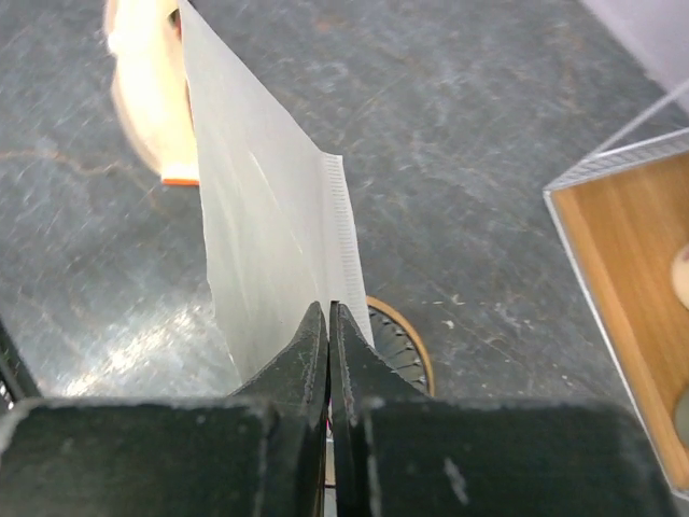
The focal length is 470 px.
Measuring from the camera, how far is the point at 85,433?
0.03m

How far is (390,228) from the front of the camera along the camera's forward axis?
465 millimetres

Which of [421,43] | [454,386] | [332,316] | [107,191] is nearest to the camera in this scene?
[332,316]

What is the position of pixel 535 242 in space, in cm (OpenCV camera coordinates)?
(19.1, -1.6, 46.7)

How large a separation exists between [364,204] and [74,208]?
292 millimetres

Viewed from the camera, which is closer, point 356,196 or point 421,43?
point 356,196

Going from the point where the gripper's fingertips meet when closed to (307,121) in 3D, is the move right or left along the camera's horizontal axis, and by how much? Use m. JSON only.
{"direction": "left", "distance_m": 0.034}

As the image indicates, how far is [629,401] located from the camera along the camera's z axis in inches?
17.20

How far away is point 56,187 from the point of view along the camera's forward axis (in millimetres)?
464

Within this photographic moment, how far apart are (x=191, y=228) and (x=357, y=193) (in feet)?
0.56

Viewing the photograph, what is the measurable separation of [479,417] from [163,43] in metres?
0.42

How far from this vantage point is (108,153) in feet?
1.55

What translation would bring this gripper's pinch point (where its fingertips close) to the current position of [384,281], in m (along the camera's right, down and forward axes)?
(0.044, 0.005, 0.304)

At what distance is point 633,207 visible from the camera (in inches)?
18.31

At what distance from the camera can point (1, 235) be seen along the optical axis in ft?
1.48

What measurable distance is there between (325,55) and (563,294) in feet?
1.16

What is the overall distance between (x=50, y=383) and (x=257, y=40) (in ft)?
1.34

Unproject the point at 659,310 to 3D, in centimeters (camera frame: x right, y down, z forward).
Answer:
(29.9, 5.0, 44.3)

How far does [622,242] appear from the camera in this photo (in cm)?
45.7

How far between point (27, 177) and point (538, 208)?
0.52m

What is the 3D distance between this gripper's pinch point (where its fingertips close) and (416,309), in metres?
0.31

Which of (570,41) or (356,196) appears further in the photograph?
(570,41)

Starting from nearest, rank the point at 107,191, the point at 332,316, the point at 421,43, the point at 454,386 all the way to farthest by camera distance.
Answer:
the point at 332,316 < the point at 454,386 < the point at 107,191 < the point at 421,43

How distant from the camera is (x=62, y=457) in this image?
0.03 meters

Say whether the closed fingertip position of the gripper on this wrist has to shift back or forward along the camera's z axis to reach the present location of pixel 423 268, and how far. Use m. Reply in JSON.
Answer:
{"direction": "forward", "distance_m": 0.308}

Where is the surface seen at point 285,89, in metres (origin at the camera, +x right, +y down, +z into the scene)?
(-0.063, -0.180, 0.495)

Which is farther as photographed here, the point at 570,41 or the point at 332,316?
the point at 570,41
